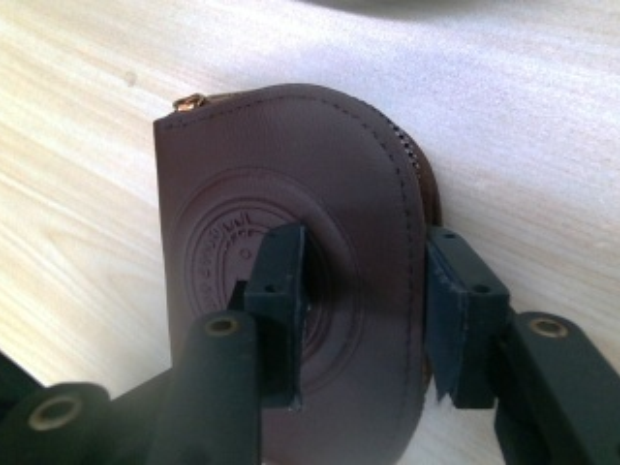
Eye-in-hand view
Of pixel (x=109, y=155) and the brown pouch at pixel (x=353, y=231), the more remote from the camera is pixel (x=109, y=155).
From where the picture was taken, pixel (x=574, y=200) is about 11.1 cm away.
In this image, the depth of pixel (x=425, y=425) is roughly 13.3 cm.
